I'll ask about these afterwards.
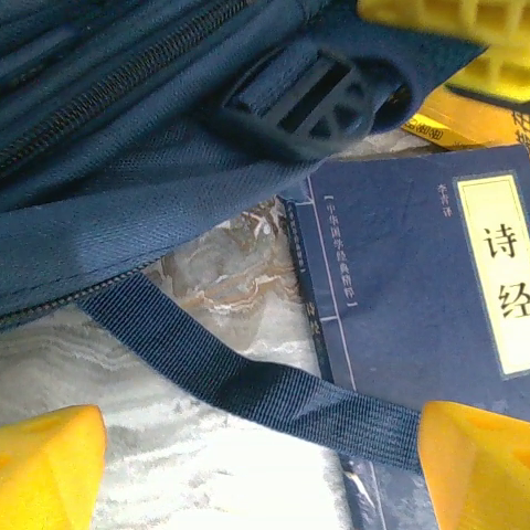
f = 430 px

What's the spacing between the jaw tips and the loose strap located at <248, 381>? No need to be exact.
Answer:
It's 7 cm.
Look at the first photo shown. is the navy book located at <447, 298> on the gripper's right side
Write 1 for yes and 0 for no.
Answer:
1
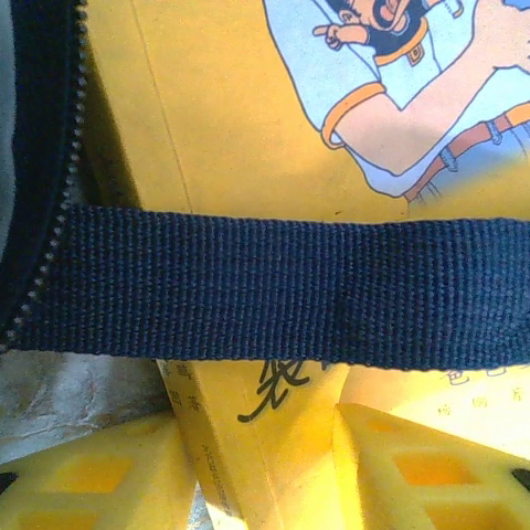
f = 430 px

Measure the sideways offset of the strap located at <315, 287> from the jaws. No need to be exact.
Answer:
Maybe 1 cm to the right.
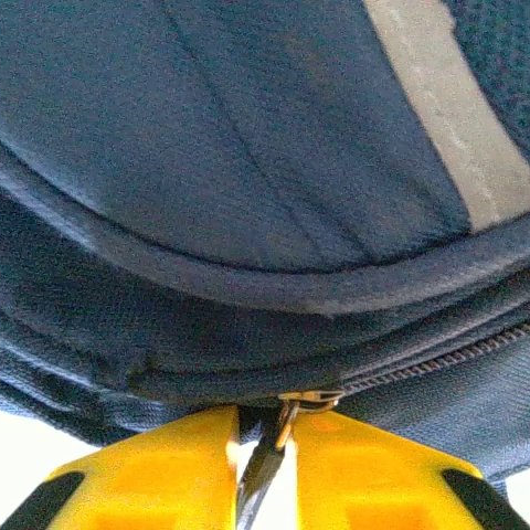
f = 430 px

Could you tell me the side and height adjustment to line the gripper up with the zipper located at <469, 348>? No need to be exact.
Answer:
Move the gripper 4 cm to the right and 2 cm up.
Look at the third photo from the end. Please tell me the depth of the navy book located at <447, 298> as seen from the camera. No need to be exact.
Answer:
The navy book located at <447, 298> sits about 19 cm away.
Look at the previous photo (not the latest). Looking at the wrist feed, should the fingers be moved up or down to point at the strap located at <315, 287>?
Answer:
Up, in the camera frame.
